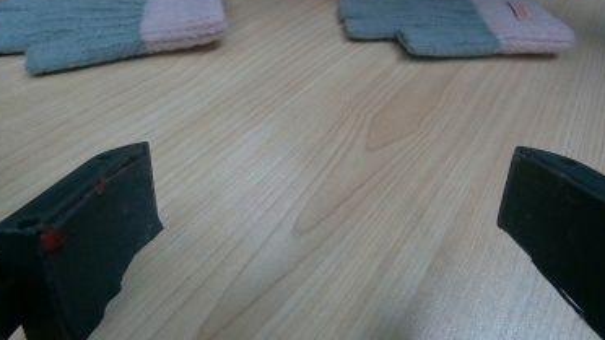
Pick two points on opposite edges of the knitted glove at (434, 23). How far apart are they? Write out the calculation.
Physical span ≈ 15.4 cm
Endpoints: (343, 19), (570, 30)
Apparent span = sqrt((570 - 343)^2 + (30 - 19)^2) = 227 px
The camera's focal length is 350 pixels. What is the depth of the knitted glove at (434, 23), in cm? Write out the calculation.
Depth = focal length * physical span / apparent span = 350 * 15.4 / 227 = 23.7 cm
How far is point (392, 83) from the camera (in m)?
0.214
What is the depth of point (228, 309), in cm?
11.7
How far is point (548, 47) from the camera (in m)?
0.238
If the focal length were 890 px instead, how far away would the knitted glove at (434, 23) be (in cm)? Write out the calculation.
Depth = focal length * physical span / apparent span = 890 * 15.4 / 227 = 60.4 cm
